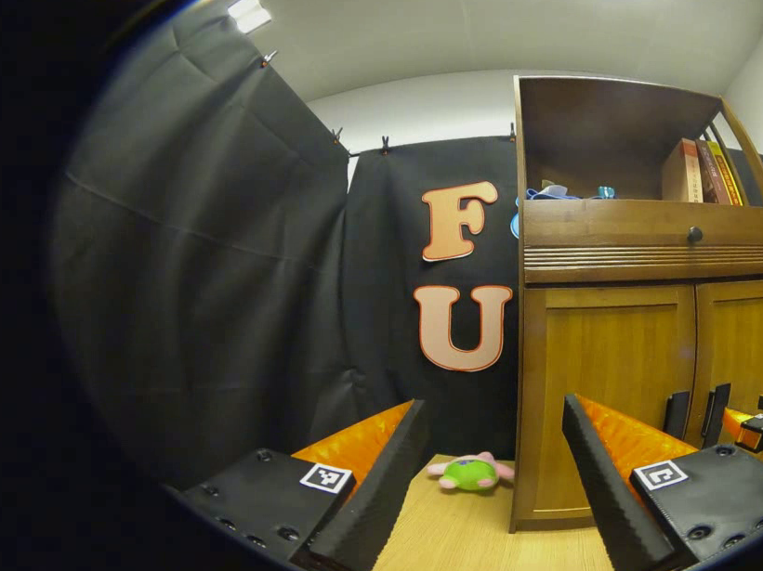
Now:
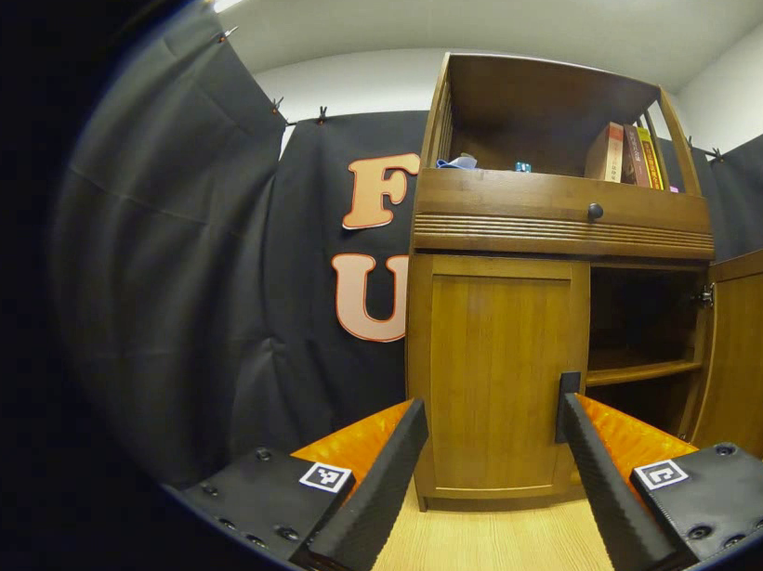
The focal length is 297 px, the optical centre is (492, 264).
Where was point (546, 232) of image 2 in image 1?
[651, 259]
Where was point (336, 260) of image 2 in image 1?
[418, 292]
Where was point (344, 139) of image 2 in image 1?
[413, 169]
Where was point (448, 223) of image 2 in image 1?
[557, 256]
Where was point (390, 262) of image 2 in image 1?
[476, 292]
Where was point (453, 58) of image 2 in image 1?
[522, 82]
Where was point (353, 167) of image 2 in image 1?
[427, 198]
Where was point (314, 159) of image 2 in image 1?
[385, 190]
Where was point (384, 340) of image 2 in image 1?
[470, 369]
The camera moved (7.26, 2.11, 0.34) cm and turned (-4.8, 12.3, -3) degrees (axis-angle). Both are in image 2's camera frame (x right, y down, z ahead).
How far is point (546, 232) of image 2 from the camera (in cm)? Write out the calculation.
Match in image 1: (651, 259)
Lens distortion: too large to triangulate
Depth by eye ≈ 45.9 cm
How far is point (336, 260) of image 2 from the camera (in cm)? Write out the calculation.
Match in image 1: (418, 292)
Lens distortion: too large to triangulate
Depth by eye ≈ 92.2 cm
